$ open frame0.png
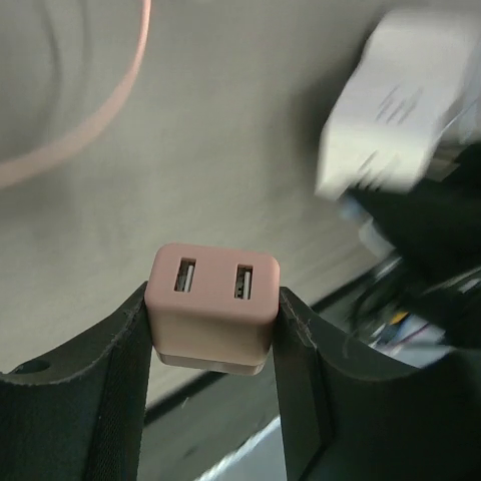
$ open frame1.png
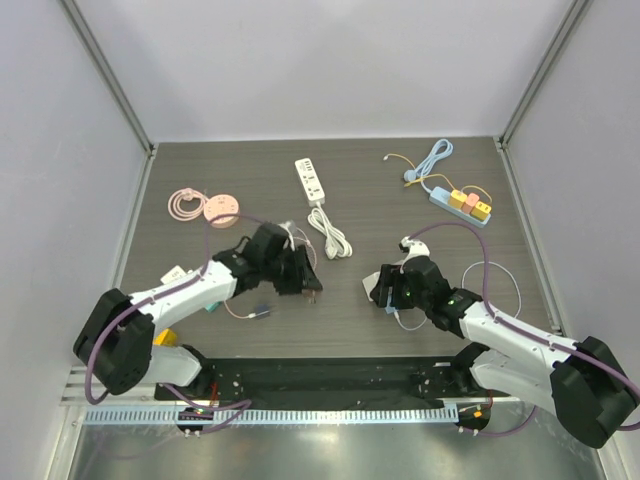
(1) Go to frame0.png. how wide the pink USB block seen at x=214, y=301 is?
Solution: I'd put it at 4.0 centimeters.
